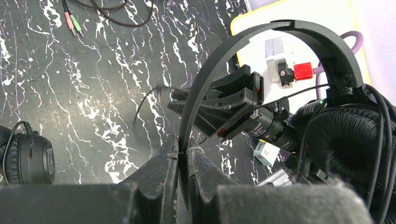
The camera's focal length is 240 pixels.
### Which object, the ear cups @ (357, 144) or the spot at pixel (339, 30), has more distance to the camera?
the spot at pixel (339, 30)

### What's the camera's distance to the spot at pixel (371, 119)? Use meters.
0.159 meters

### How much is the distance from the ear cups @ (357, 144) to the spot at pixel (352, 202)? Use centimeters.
16.0 centimeters

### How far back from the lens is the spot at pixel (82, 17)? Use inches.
19.0 inches

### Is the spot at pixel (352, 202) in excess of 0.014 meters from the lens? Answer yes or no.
yes

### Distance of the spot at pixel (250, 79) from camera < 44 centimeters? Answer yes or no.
yes

